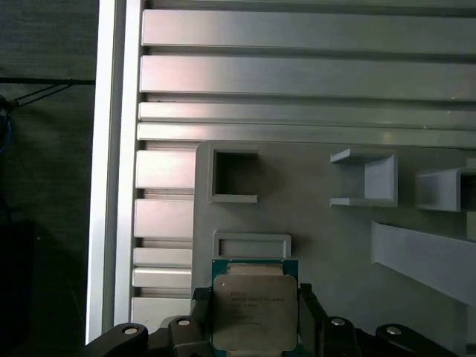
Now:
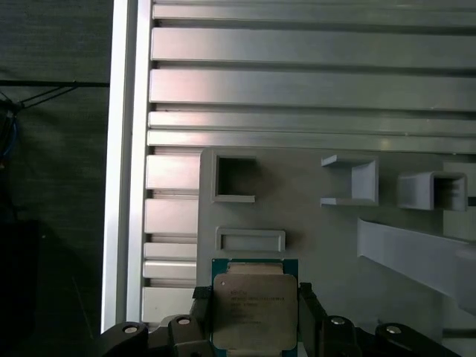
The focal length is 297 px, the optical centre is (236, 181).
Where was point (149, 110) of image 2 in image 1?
[139, 101]
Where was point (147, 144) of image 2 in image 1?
[137, 138]
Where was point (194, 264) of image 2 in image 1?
[188, 271]
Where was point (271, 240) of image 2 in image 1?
[275, 245]
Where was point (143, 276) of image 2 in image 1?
[132, 285]
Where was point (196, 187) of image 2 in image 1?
[191, 186]
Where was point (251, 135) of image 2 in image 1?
[252, 128]
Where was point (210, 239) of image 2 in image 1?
[206, 243]
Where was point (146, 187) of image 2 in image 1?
[136, 186]
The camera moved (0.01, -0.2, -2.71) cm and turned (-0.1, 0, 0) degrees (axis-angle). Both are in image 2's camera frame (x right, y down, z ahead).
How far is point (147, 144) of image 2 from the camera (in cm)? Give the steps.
Same point in image 1: (137, 138)
Lens distortion: small
Without the rotation = (137, 138) rotated by (0.1, 0, 0) degrees = (137, 137)
Disparity in x = 137 - 147 = -10 px
Pixels from centre = 137 - 236 = -99 px
Depth = (focal length * move right - pixels from centre * move ahead) / disparity = (297 * 0.01 - (-99) * (-2.71)) / (-10) = (2.97 - 268.29) / (-10) = -265.32 / (-10) = 26.5 cm
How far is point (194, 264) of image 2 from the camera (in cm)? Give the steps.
Same point in image 1: (188, 271)
Lens distortion: small
Without the rotation = (188, 271) rotated by (0.1, 0, 0) degrees = (188, 270)
Disparity in x = 188 - 194 = -6 px, too small to triangulate
Depth by eye ~ 26.6 cm
